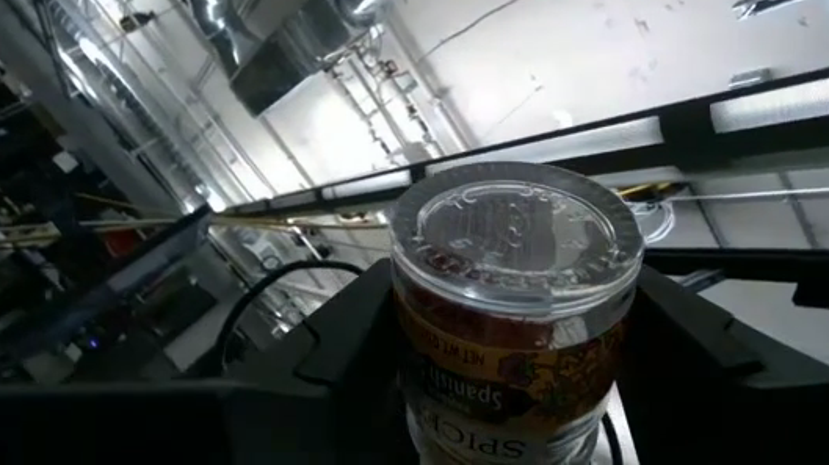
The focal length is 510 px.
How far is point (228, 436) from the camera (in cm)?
3.8
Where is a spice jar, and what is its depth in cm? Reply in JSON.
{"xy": [513, 312], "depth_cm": 7.1}
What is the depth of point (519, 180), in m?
0.097
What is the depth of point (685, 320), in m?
0.074
